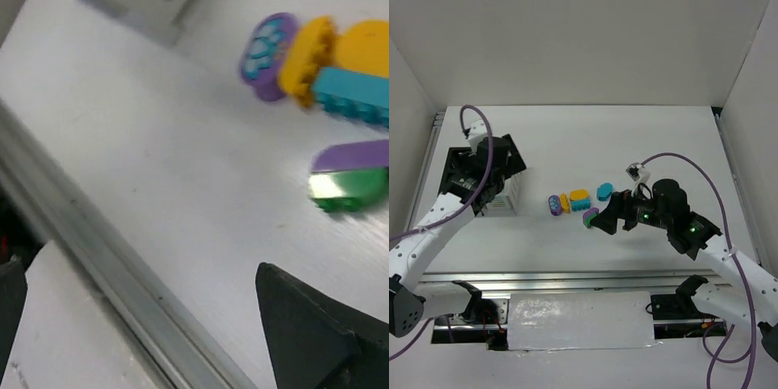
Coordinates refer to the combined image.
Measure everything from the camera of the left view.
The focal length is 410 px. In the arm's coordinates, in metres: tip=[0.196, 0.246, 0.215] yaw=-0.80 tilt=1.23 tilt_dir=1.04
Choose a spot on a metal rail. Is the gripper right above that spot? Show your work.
Metal rail: at (127, 296)
Where the gripper would land: (305, 302)
Gap right in the picture: about -0.176 m
Gap up in the picture: about 0.012 m
Picture right, in the arm's axes = (cos(yaw), sin(yaw)) = (cos(-0.80), sin(-0.80)) = (0.697, -0.717)
Picture up, in the arm's axes = (-sin(yaw), cos(yaw)) = (0.717, 0.697)
Move = gap right * picture right + gap up * picture up = -0.176 * (0.697, -0.717) + 0.012 * (0.717, 0.697) = (-0.114, 0.135) m
Target = tip + move = (0.196, 0.246) + (-0.114, 0.135) = (0.082, 0.381) m
Length of the move = sqrt((-0.114)^2 + 0.135^2) = 0.177 m
Lined up (within 0.02 m)? 0.177 >= 0.02, so no
